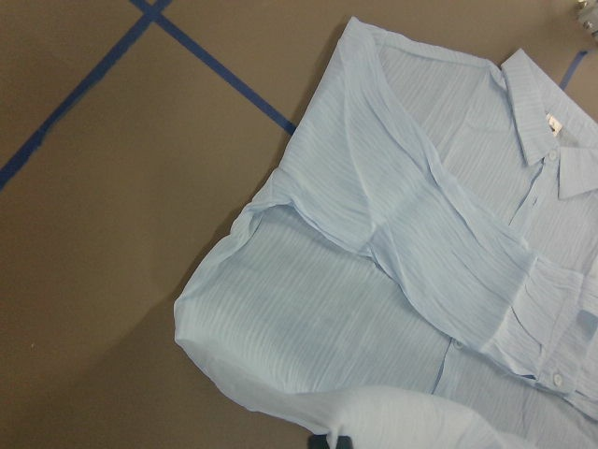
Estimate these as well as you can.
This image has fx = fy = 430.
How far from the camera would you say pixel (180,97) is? Approx. 37.7 centimeters
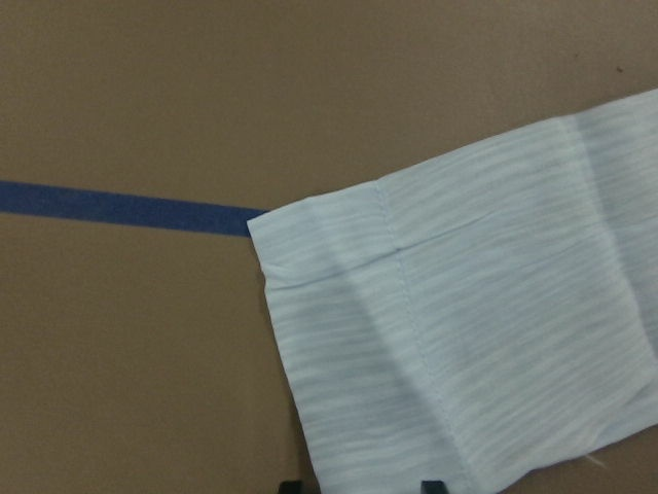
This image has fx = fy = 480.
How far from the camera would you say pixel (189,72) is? Approx. 16.4 centimeters
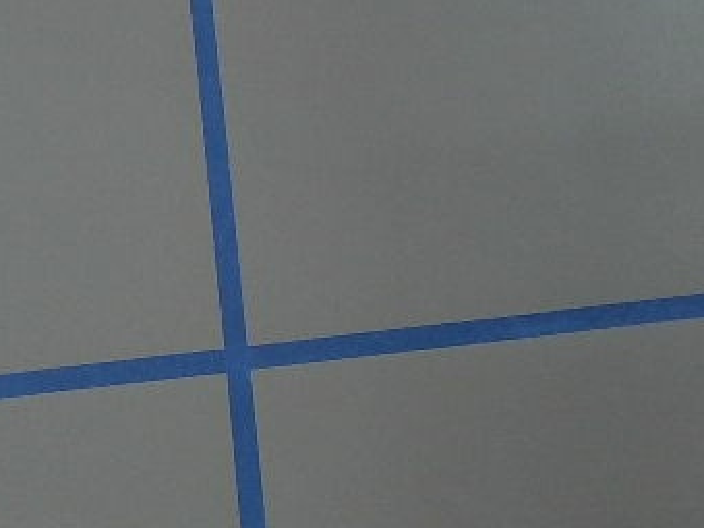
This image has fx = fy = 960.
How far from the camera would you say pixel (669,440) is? Approx. 40.2 centimeters
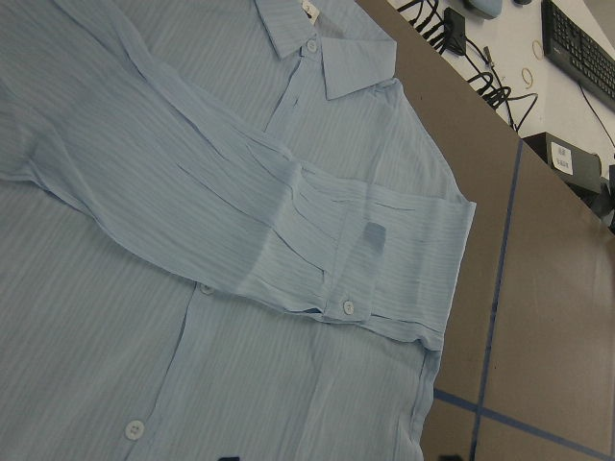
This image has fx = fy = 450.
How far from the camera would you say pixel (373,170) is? Approx. 47.5 centimeters
